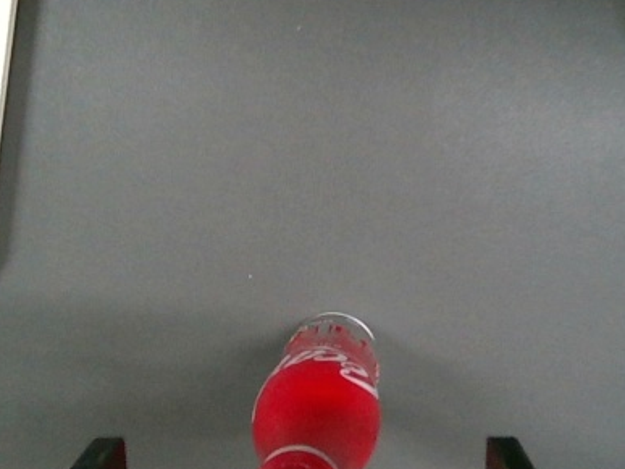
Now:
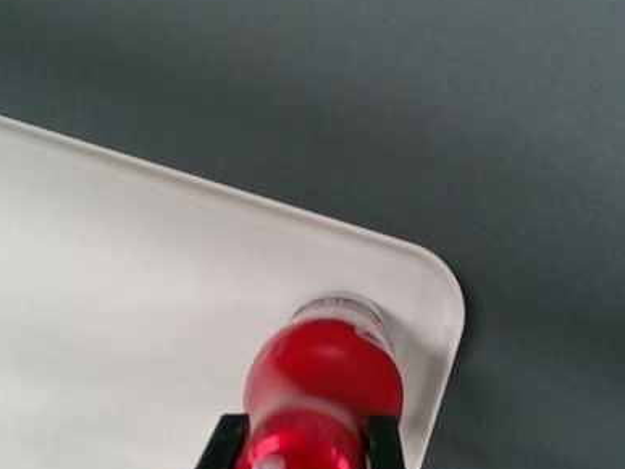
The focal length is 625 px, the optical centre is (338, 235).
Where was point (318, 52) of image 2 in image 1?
out of view
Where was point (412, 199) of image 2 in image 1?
out of view
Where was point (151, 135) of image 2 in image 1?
out of view
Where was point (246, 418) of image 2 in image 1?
on the gripper
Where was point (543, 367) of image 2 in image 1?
out of view
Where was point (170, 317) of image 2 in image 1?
out of view
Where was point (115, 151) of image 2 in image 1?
out of view
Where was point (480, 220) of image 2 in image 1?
out of view
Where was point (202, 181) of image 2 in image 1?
out of view
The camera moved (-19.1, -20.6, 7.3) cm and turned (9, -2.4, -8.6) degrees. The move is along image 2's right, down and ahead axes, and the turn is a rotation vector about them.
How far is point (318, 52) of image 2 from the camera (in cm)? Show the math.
Same point in image 1: out of view, so can't triangulate
Depth ≈ 32.9 cm
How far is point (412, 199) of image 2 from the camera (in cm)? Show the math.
Same point in image 1: out of view, so can't triangulate
Depth ≈ 31.9 cm
